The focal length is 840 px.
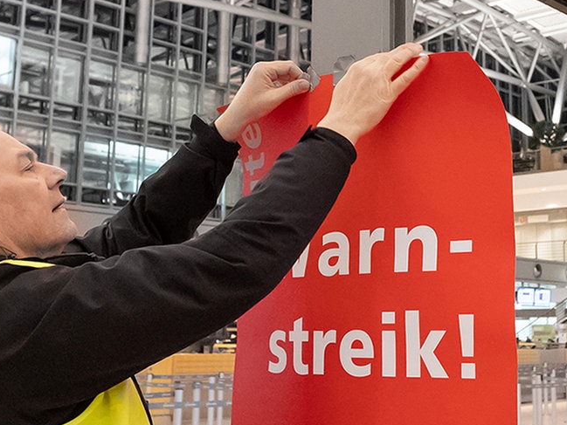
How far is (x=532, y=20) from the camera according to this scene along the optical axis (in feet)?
93.6

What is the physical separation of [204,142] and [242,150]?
15cm

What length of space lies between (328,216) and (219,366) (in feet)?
44.0

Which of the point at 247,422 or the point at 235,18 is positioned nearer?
the point at 247,422

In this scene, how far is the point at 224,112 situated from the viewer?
1.56 m

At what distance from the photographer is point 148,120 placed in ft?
77.7

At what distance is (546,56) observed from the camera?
32876 millimetres

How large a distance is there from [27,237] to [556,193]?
27492mm

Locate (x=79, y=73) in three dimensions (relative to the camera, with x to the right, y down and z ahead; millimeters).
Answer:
(-4910, -3422, 22653)

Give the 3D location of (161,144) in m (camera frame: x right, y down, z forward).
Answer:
(-3.12, -1.79, 23.83)

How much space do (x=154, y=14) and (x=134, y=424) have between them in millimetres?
23345

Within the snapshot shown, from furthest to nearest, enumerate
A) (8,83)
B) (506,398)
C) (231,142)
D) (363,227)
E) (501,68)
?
(501,68)
(8,83)
(231,142)
(363,227)
(506,398)

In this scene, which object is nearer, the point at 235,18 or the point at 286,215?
the point at 286,215

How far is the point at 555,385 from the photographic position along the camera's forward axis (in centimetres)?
1041

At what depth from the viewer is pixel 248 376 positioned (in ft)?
4.53

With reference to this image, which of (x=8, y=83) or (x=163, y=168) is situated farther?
(x=8, y=83)

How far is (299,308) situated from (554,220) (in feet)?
101

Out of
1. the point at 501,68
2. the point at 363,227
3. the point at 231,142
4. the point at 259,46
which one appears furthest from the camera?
the point at 501,68

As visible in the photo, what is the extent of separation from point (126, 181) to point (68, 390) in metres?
22.3

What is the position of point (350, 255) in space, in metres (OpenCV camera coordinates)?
(0.10, 0.06, 1.25)

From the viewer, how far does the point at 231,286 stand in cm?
109

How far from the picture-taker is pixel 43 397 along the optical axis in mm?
1190

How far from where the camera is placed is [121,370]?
116 cm
